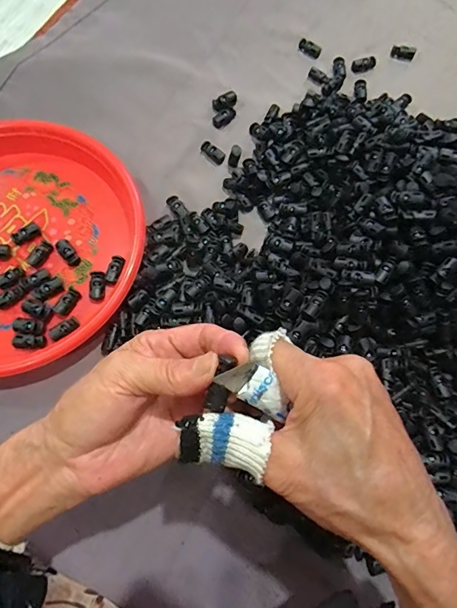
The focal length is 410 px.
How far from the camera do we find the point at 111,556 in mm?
324

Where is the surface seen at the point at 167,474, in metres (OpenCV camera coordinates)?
(-0.052, 0.144, 0.341)

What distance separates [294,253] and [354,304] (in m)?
0.072

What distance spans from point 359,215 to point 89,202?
0.270 m

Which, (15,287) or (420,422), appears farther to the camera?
(15,287)

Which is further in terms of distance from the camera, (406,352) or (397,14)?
(397,14)

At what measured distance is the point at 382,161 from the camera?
38.7 cm

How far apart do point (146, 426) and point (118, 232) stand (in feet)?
0.762

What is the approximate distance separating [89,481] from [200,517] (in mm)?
157

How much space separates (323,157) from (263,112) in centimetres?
10.1

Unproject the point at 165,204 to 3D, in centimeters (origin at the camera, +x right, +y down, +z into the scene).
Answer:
(-6.5, -10.3, 41.9)

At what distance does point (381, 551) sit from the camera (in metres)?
0.169

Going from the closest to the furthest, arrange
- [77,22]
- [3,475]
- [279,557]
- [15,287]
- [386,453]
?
[386,453], [3,475], [279,557], [15,287], [77,22]

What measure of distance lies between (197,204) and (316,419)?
1.019 feet

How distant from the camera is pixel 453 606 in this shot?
163 millimetres

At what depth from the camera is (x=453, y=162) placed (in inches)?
14.89

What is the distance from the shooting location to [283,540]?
1.081 ft

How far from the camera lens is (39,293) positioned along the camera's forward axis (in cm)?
38.5

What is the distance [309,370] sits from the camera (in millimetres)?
185

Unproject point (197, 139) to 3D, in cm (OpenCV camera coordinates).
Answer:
(-3.4, -18.2, 44.7)

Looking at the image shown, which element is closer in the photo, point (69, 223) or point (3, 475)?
point (3, 475)

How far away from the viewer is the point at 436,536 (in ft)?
0.551

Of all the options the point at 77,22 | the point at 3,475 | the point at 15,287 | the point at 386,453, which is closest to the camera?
the point at 386,453
